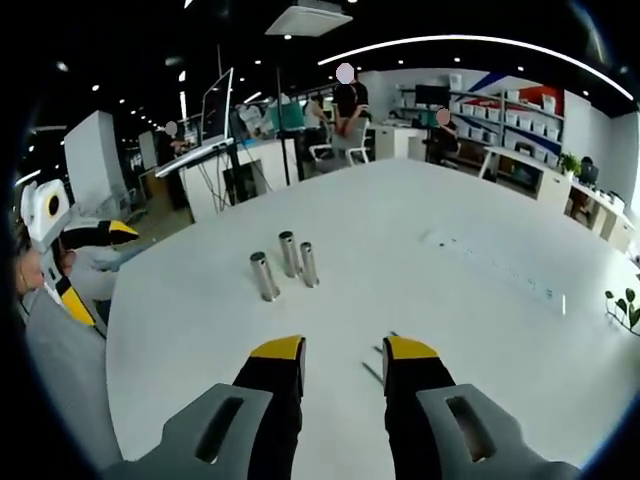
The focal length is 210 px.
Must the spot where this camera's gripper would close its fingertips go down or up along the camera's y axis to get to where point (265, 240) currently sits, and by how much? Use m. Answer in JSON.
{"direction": "up", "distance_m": 0.069}

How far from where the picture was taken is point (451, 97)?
3.56 metres

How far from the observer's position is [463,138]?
373.5 cm

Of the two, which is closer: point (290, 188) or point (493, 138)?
point (290, 188)

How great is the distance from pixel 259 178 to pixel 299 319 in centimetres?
211.0

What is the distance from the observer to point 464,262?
0.29m

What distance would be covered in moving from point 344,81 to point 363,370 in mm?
2600

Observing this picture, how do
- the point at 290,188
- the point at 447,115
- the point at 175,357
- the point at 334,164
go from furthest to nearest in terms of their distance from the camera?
the point at 447,115 → the point at 334,164 → the point at 290,188 → the point at 175,357

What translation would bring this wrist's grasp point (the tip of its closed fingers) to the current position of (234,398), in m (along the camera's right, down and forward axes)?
(-0.037, -0.010, -0.074)

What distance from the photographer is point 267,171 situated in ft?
6.54

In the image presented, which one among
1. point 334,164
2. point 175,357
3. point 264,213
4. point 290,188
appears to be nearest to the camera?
point 175,357

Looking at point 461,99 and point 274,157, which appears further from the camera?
point 461,99

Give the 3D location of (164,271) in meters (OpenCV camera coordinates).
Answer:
(-0.326, 0.053, 0.314)

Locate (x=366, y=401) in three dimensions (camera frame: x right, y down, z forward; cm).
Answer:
(3.0, 14.0, 15.0)

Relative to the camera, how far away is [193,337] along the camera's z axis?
0.20 meters

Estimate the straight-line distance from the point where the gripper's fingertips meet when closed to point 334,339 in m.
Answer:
0.09

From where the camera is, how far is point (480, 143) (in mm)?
3444

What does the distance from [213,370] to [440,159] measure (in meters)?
4.16

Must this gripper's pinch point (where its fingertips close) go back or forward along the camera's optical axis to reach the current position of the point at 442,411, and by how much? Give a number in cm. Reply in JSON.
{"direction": "back", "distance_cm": 8.2}

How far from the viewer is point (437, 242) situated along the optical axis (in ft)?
1.13

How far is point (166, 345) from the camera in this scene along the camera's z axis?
18.7 cm

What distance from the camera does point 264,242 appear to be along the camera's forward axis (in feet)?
1.24

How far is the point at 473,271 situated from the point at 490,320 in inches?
3.74

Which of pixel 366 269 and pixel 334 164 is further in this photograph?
pixel 334 164

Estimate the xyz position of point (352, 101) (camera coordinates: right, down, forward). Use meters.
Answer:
(0.215, -1.572, 1.952)

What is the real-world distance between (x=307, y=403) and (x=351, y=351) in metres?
0.07

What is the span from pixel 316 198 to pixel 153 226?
318.7 centimetres
